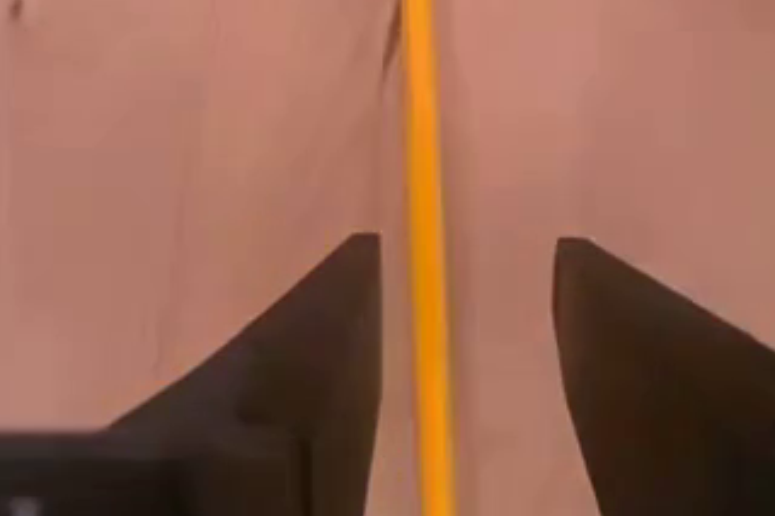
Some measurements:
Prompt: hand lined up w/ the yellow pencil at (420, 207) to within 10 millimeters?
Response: No.

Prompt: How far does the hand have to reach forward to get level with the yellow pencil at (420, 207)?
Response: About 7 centimeters along the axis.

